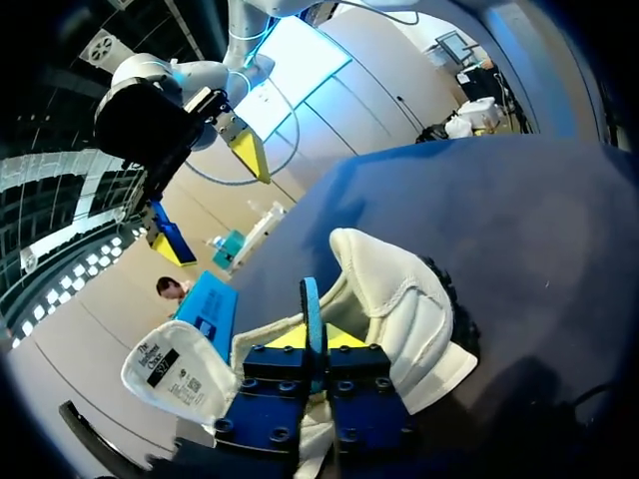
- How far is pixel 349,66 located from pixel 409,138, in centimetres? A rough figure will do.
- Straight line: 103 centimetres.
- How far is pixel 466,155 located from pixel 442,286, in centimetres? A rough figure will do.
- Straight line: 27 centimetres.
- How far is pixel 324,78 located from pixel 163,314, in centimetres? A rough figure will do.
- Straight line: 269 centimetres.
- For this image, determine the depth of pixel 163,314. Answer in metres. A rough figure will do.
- I'd say 1.74 metres.
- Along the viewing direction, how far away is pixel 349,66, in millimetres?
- It's 1582 millimetres away.
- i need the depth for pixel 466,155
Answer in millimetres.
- Maybe 246 millimetres.
